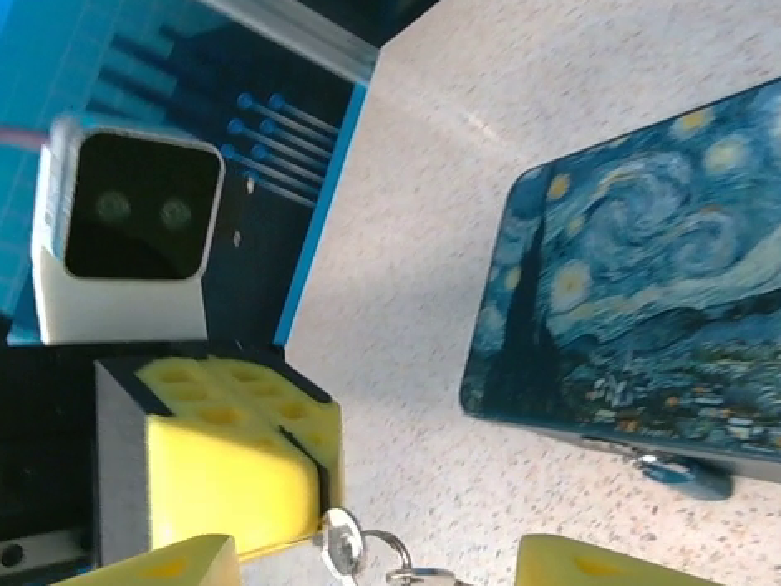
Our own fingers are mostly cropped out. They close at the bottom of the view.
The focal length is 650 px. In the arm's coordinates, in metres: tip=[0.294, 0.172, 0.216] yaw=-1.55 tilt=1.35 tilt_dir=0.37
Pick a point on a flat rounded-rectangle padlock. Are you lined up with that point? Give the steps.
Flat rounded-rectangle padlock: at (690, 478)
Going straight down, the gripper lands: right of the picture
Offset right in the picture ≈ -0.049 m
Offset up in the picture ≈ 0.082 m
Picture right, in the arm's axes = (cos(yaw), sin(yaw)) = (cos(-1.55), sin(-1.55)) = (0.021, -1.000)
Picture up, in the arm's axes = (-sin(yaw), cos(yaw)) = (1.000, 0.021)
Move = offset right × picture right + offset up × picture up = -0.049 × (0.021, -1.000) + 0.082 × (1.000, 0.021) = (0.081, 0.051) m
New position = tip + move = (0.294, 0.172) + (0.081, 0.051) = (0.375, 0.223) m
Length of the move = √(0.081² + 0.051²) = 0.096 m
Lined up (within 0.02 m)? 0.096 ≥ 0.02, so no
